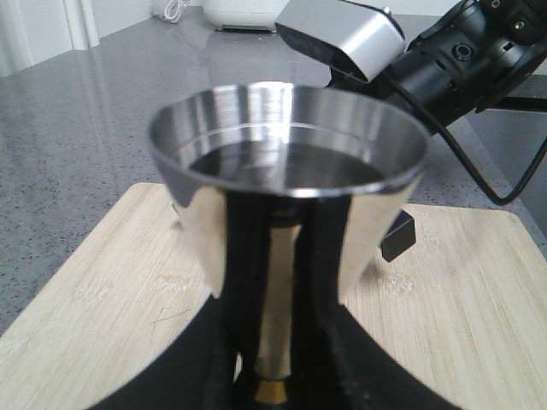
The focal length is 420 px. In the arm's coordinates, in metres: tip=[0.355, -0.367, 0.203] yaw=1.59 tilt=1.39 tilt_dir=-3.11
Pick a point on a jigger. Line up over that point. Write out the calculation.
Jigger: pixel (289, 178)
Going straight down, the gripper lands at: (272, 307)
Error right in the image ≈ 0.005 m
Error up in the image ≈ 0.001 m
Image right, in the arm's axes = (cos(yaw), sin(yaw)) = (cos(1.59), sin(1.59)) = (-0.019, 1.000)
Image up, in the arm's axes = (-sin(yaw), cos(yaw)) = (-1.000, -0.019)
Move = error right * image right + error up * image up = 0.005 * (-0.019, 1.000) + 0.001 * (-1.000, -0.019) = (-0.001, 0.005) m
Goal = tip + move = (0.355, -0.367) + (-0.001, 0.005) = (0.354, -0.362) m
Length of the move = sqrt((-0.001)^2 + 0.005^2) = 0.005 m
Lined up before the move (within 0.02 m)? 0.005 < 0.02, so yes
